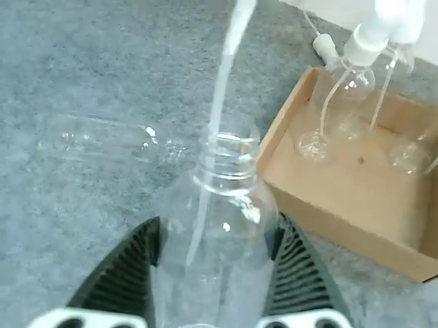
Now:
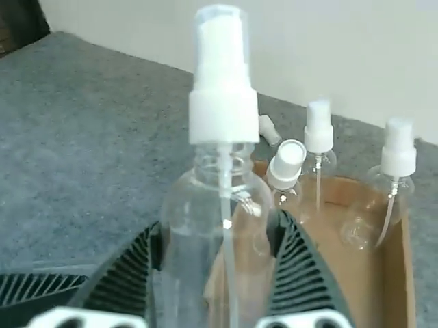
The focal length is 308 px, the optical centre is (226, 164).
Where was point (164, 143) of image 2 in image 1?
[215, 45]
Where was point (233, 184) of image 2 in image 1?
moved
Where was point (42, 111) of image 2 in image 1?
out of view
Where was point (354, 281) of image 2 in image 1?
[397, 199]
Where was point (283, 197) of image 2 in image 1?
[352, 84]
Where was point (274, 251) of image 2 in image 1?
on the gripper
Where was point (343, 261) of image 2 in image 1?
[388, 180]
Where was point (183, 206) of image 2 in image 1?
moved
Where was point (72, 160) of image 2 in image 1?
[120, 43]
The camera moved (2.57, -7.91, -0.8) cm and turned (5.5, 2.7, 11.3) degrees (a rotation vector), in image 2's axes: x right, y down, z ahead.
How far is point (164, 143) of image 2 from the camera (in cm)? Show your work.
Match in image 1: (215, 45)
Lens distortion: small
Without the rotation = (215, 45) rotated by (-5.5, -2.7, -11.3) degrees = (181, 83)
Disparity in y = 83 - 143 = -60 px
Pixels from centre = 83 - 164 = -81 px
Depth = (focal length * move down - pixels from centre * move ahead) / disparity = (308 * (-7.91) - (-81) * (-0.8)) / (-60) = (-2436.28 - 64.8) / (-60) = -2501.08 / (-60) = 41.7 cm
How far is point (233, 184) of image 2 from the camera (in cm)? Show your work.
Match in image 1: it moved, so can't triangulate
Depth ~ 9.7 cm
